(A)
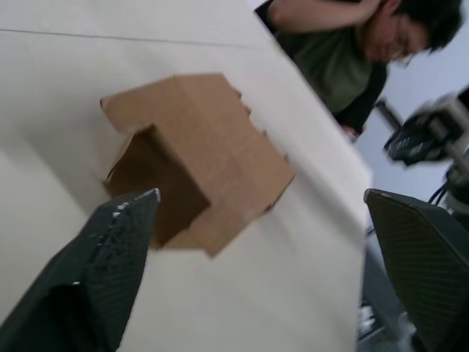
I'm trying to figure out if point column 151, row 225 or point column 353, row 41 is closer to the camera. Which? point column 151, row 225
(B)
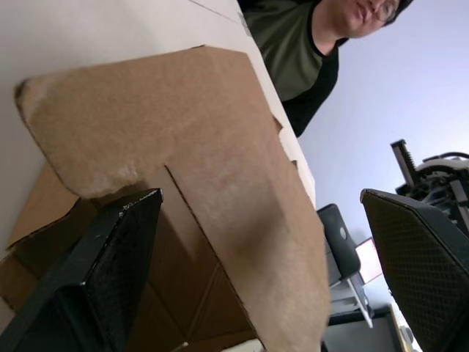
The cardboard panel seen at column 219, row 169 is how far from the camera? ~3.5 in
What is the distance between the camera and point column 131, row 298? ~2.9 in
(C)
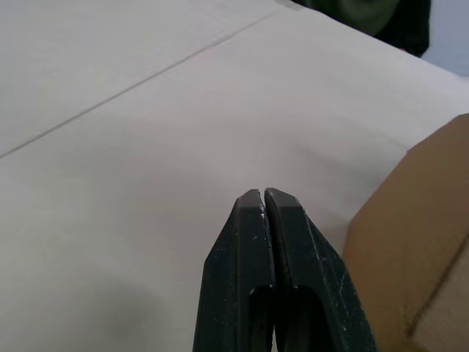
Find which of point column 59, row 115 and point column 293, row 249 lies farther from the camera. point column 59, row 115
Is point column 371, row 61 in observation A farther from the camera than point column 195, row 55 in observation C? yes
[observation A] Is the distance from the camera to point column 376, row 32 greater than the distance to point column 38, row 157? yes
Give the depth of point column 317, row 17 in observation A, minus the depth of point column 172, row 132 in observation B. 30.8 in
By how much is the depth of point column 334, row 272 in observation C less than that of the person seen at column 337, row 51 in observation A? 33.2 in
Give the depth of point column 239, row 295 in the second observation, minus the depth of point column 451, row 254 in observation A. 0.9 in
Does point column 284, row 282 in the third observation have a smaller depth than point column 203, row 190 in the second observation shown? yes
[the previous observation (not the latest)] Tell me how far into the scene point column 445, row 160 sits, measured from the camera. ~11.1 in
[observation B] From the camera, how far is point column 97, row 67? ~2.6 in
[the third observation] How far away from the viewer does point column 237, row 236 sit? ~2.7 in
